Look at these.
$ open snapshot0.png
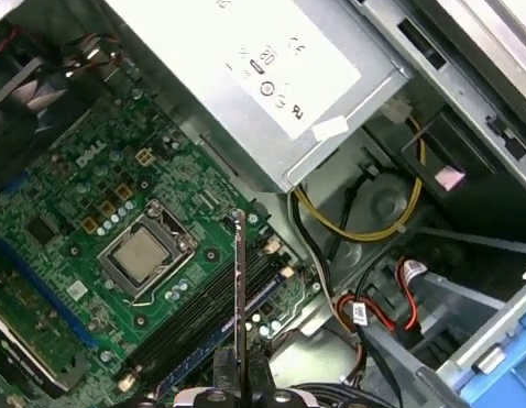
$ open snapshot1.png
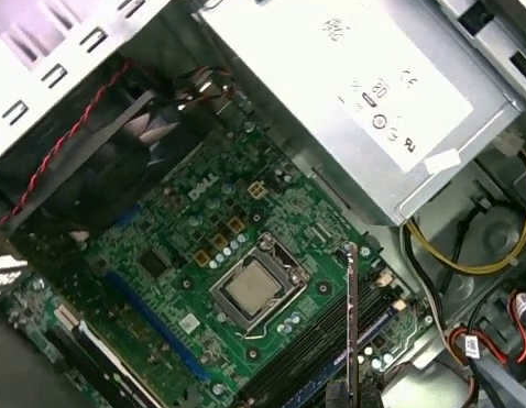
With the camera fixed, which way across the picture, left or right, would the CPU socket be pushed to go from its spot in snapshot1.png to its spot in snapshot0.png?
left
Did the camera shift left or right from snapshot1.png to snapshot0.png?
right
